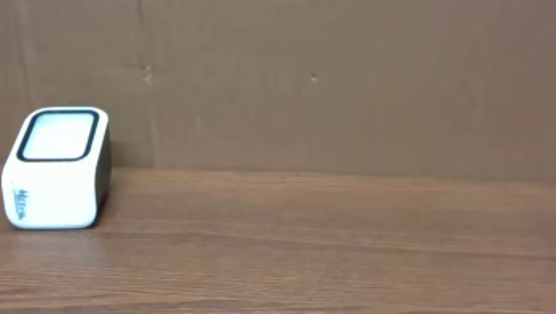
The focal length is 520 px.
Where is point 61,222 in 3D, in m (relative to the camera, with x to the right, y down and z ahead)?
(-0.210, 0.063, 0.487)

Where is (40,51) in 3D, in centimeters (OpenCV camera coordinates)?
(-27.6, -12.2, 59.3)

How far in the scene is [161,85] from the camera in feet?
1.974

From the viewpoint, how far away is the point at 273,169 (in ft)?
2.074

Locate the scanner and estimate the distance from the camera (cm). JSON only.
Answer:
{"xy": [56, 169], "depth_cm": 47.8}

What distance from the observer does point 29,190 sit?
1.554 feet

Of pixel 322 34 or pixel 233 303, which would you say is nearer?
pixel 233 303

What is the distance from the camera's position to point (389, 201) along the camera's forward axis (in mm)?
565

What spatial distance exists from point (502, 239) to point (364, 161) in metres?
0.184

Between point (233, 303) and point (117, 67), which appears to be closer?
point (233, 303)

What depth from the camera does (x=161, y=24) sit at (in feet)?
1.897

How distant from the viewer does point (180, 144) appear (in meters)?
0.626

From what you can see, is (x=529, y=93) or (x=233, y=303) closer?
(x=233, y=303)

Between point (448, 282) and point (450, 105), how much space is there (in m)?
0.239

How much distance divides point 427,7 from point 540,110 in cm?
17.5

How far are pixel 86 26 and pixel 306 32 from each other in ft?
0.809

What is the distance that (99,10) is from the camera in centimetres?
57.5

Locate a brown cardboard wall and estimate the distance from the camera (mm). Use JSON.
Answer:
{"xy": [383, 19], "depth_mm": 568}

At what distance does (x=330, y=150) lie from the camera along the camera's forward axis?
621 millimetres
